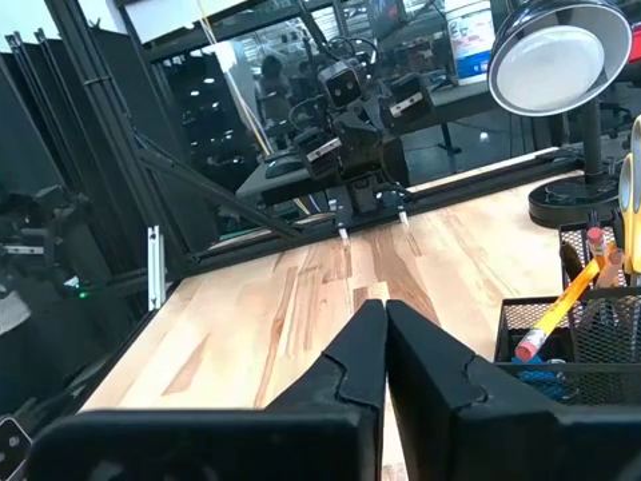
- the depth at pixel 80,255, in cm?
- 84.4 centimetres
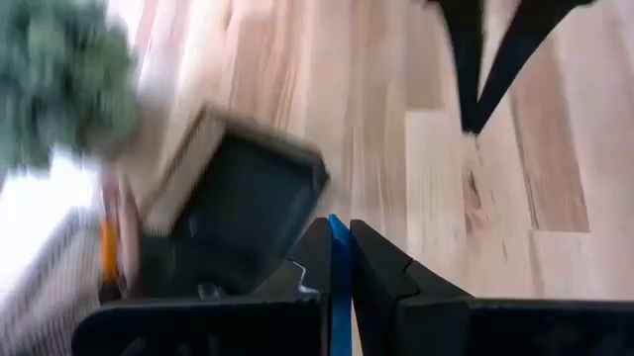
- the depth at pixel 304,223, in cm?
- 26.1 centimetres
